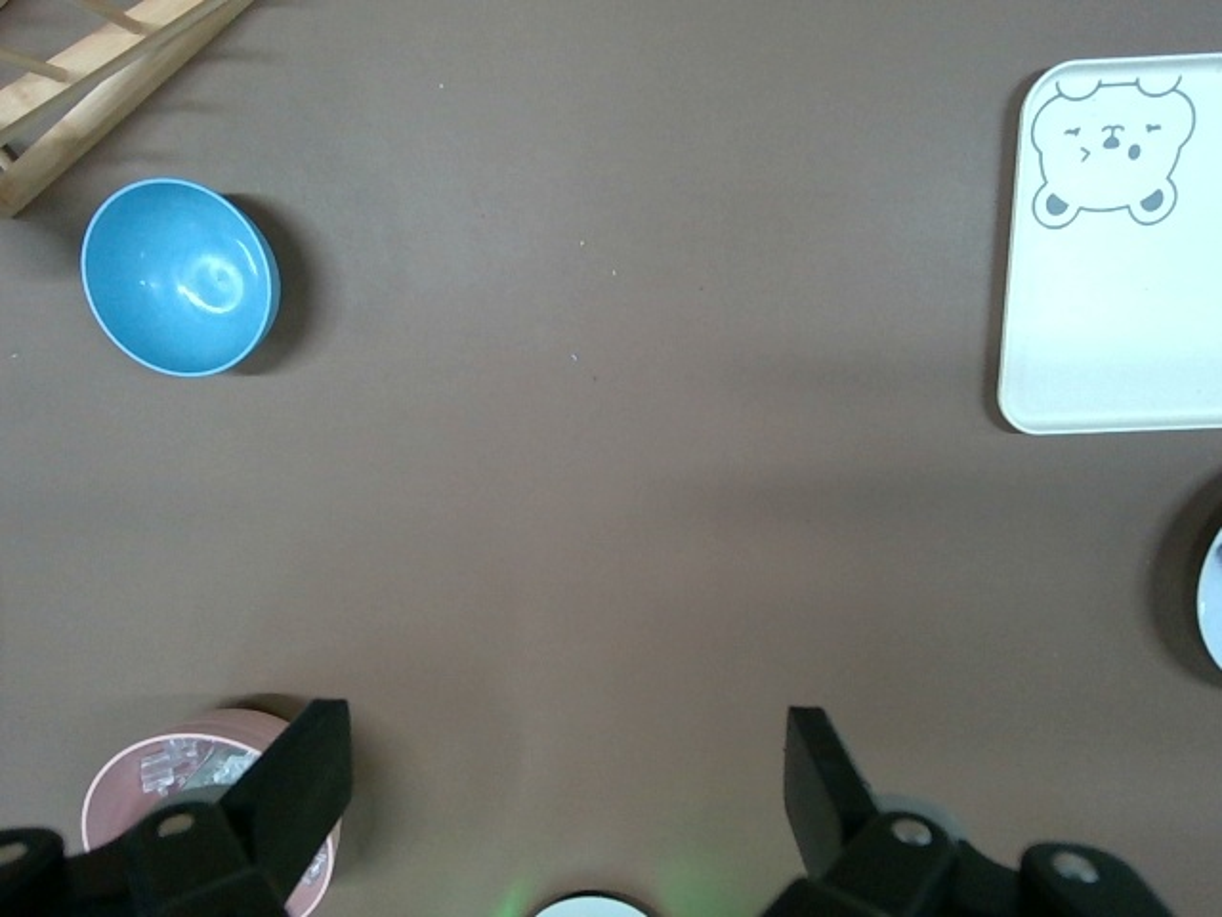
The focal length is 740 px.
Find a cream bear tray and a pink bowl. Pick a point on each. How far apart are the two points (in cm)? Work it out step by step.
Cream bear tray: at (1114, 285), depth ≈ 55.4 cm
Pink bowl: at (117, 803), depth ≈ 60.0 cm
Gap in the image plane ≈ 88.6 cm
Depth gap = 60.0 − 55.4 = 4.6 cm
Straight-line distance = √(gap in the image plane² + depth gap²) = √(88.6² + 4.6²) = 88.7 cm
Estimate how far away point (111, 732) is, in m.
0.657
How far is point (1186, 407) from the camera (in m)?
0.575
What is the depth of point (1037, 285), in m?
0.555
